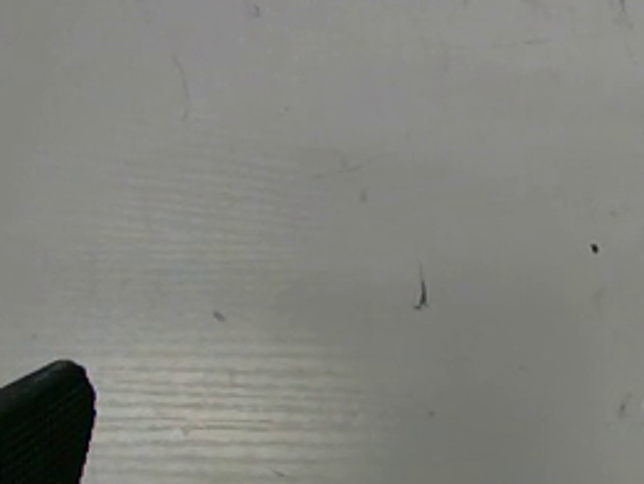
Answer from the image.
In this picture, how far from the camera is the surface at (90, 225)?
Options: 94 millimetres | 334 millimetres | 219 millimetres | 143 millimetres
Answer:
334 millimetres
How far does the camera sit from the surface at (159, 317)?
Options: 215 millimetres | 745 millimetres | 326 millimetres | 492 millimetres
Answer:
326 millimetres
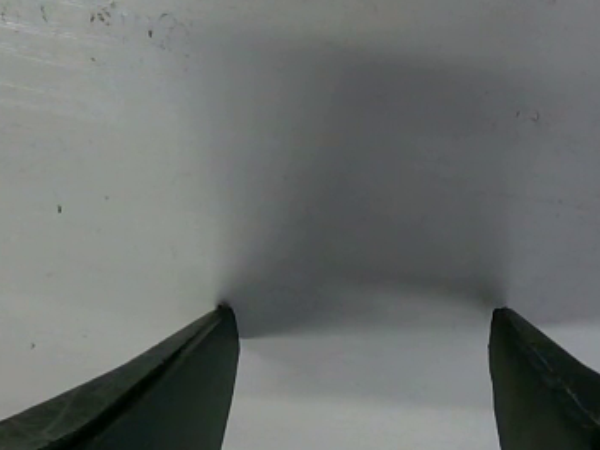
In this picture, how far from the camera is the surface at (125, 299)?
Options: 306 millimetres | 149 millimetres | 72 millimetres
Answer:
149 millimetres
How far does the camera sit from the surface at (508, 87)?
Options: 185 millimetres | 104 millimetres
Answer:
104 millimetres
